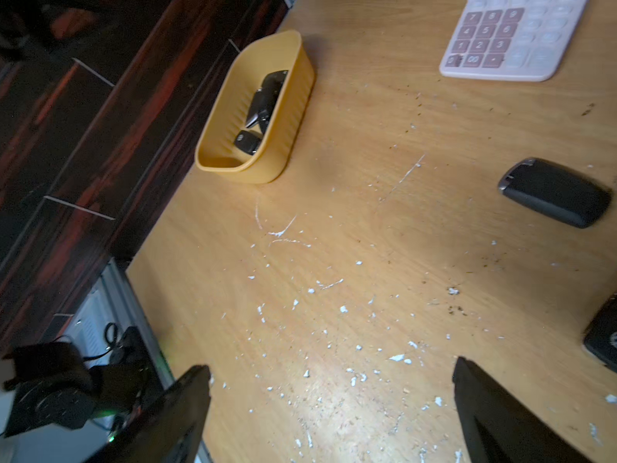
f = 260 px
**Question:** Of pixel <230, 275> and pixel <584, 427>, which lies nearer to the camera?
**Answer:** Should be pixel <584, 427>.

**Question:** What's the distance from my viewpoint to pixel <551, 229>? No need to be exact.
**Answer:** I'd say 21 cm.

**Question:** camera-to-pixel <539, 92> minus camera-to-pixel <561, 354>? No need to be exact.
**Answer:** Pixel <539, 92> is 6 cm farther back.

**Question:** What's the length of the vector from pixel <157, 213> to pixel <551, 229>? No need to be exact.
**Answer:** roughly 72 cm

**Question:** Given pixel <442, 321> and pixel <157, 213>, return the one farther from the camera.
**Answer:** I think pixel <157, 213>.

